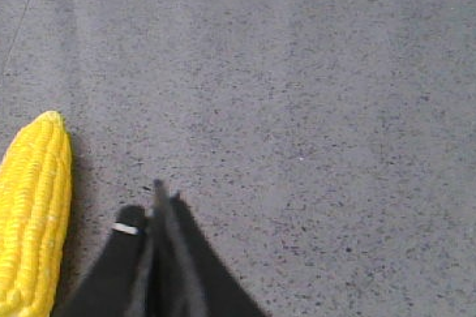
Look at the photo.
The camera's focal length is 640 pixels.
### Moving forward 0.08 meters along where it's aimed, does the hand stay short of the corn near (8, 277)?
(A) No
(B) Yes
B

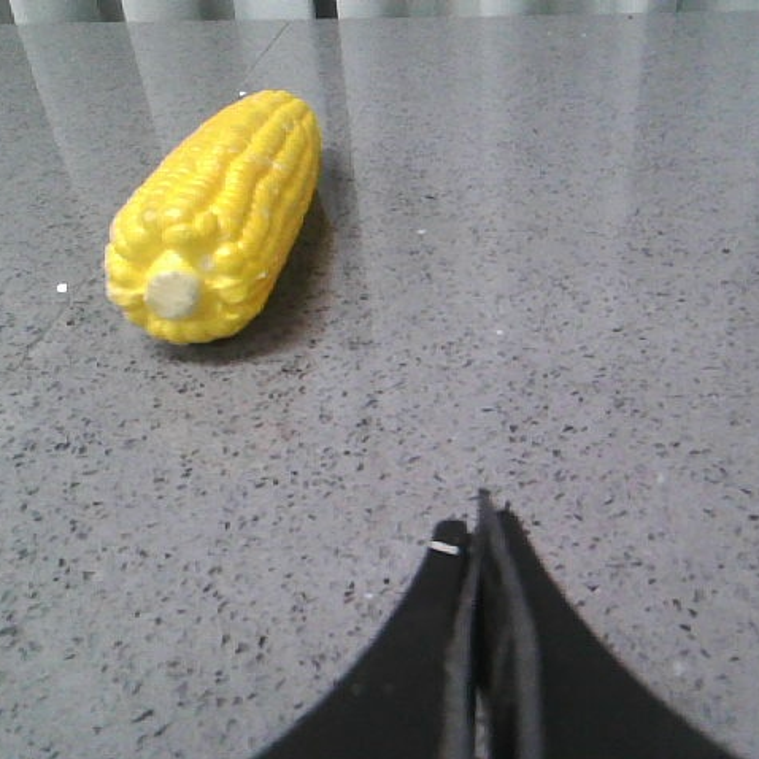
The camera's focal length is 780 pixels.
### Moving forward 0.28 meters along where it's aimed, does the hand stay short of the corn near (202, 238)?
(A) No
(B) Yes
A

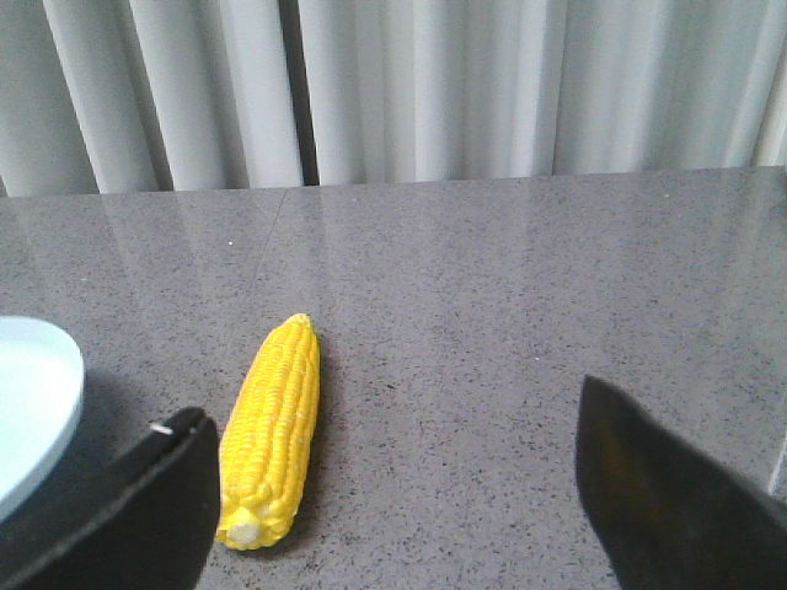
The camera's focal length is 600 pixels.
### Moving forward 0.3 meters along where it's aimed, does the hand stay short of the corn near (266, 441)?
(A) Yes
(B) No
B

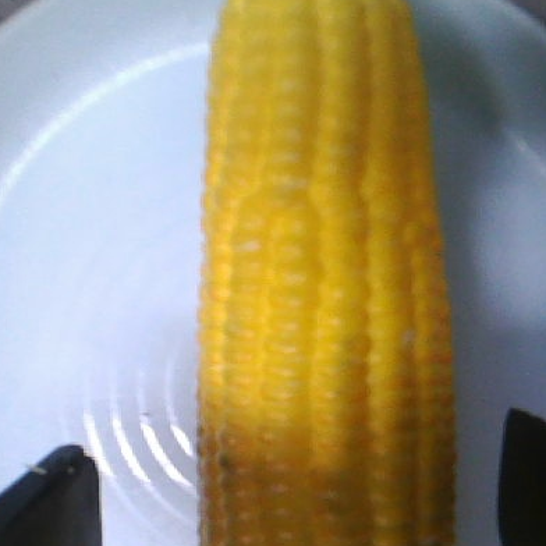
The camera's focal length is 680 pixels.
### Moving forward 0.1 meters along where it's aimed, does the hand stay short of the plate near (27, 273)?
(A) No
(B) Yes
A

